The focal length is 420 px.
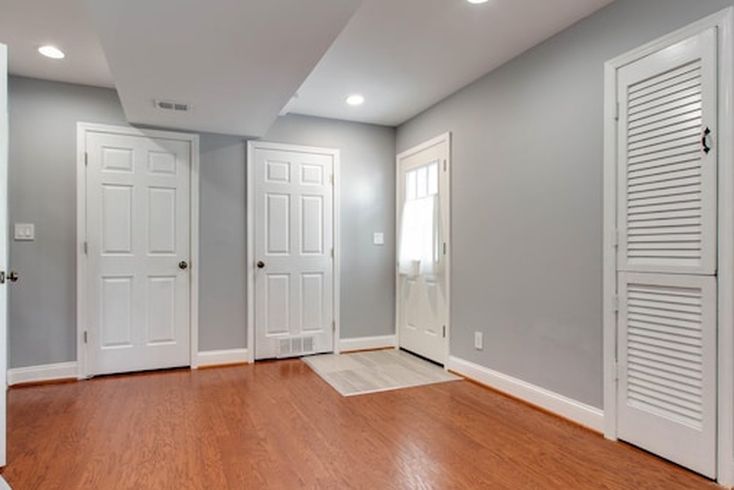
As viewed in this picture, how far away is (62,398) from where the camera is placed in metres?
2.91

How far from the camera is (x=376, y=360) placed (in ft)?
13.2

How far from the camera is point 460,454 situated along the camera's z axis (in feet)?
7.18

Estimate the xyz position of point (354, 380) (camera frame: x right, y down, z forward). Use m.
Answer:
(-0.10, 1.10, 3.38)

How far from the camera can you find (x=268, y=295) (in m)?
4.01

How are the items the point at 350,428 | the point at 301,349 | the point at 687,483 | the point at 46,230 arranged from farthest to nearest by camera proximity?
1. the point at 301,349
2. the point at 46,230
3. the point at 350,428
4. the point at 687,483

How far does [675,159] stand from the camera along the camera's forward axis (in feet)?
6.98

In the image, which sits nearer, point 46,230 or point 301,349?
point 46,230

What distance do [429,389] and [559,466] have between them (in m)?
1.23

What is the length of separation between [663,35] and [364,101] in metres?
2.27

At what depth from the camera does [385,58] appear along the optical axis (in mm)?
3033

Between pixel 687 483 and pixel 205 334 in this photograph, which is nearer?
pixel 687 483

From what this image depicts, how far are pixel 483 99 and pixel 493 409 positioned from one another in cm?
233

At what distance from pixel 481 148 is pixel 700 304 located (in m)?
1.85

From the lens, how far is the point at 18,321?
3191 mm

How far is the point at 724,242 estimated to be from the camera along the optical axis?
1926mm

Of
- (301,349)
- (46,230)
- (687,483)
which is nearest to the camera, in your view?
(687,483)

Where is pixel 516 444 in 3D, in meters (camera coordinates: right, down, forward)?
(0.81, 1.09, 2.31)

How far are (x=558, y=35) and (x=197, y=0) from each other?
218 centimetres

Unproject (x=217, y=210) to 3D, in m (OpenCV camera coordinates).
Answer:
(-1.39, -0.32, 3.84)

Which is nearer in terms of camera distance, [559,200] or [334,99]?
[559,200]

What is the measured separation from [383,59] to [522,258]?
173 centimetres

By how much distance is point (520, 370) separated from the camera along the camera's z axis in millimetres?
3006
